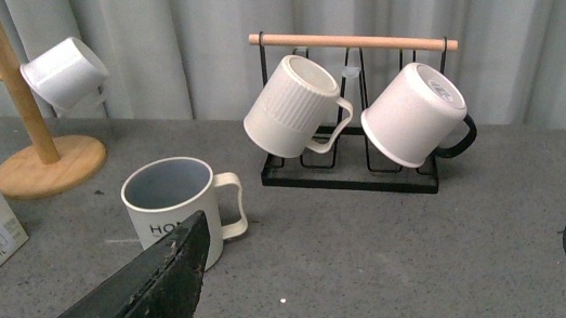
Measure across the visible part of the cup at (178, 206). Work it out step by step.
True span: about 13.2 cm
Endpoints: (123, 188), (246, 229)
Span in pixels = sqrt((246 - 123)^2 + (229 - 188)^2) = 130 px
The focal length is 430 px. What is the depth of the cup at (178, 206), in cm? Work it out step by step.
Distance = focal length * true span / span in pixels = 430 * 13.2 / 130 = 43.7 cm
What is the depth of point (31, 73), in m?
0.504
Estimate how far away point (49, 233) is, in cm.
48.1
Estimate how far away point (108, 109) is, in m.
0.705
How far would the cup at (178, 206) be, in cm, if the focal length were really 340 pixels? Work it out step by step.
Distance = focal length * true span / span in pixels = 340 * 13.2 / 130 = 34.5 cm
